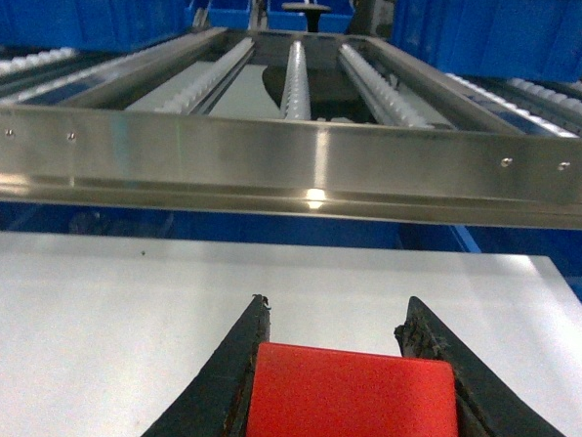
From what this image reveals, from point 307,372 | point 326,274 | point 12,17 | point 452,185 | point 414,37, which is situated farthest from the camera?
point 414,37

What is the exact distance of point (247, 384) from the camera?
2.96 inches

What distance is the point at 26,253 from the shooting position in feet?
1.48

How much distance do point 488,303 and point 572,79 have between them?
65.4 centimetres

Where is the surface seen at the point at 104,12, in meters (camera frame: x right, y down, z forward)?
(-0.357, -0.396, 0.756)

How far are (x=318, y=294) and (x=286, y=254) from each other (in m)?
0.07

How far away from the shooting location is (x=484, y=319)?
0.41 metres

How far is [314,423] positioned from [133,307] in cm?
38.0

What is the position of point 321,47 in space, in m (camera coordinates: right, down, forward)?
(0.092, -0.503, 1.148)

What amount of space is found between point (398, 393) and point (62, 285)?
442 mm

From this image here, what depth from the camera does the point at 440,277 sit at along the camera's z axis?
0.45m

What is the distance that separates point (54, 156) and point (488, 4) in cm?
76.5

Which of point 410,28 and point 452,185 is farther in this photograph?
point 410,28

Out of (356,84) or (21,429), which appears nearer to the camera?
(21,429)

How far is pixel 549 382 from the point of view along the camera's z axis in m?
0.36

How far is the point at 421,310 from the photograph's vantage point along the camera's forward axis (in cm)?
8.5

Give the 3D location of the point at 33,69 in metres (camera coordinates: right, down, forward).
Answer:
(-0.429, -0.248, 0.658)

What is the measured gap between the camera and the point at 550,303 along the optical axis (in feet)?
1.41

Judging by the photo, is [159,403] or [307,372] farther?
[159,403]

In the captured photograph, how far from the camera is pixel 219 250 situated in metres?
0.47

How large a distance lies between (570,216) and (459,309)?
5.92 inches

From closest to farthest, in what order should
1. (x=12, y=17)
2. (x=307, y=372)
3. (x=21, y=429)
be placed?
(x=307, y=372) < (x=21, y=429) < (x=12, y=17)

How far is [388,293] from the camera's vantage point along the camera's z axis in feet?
1.41
